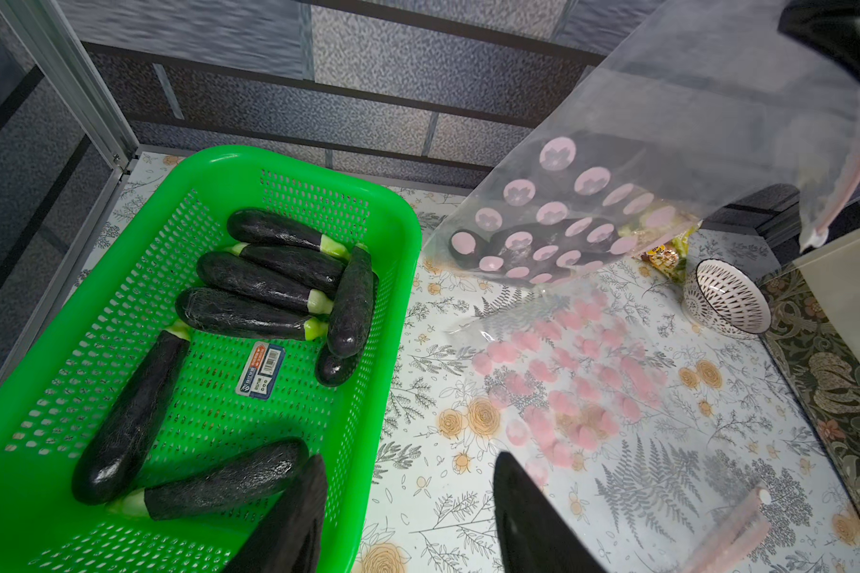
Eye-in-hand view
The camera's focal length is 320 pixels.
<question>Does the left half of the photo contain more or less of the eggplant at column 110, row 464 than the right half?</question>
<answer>more</answer>
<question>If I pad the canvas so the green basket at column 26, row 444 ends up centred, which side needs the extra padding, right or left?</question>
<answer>left</answer>
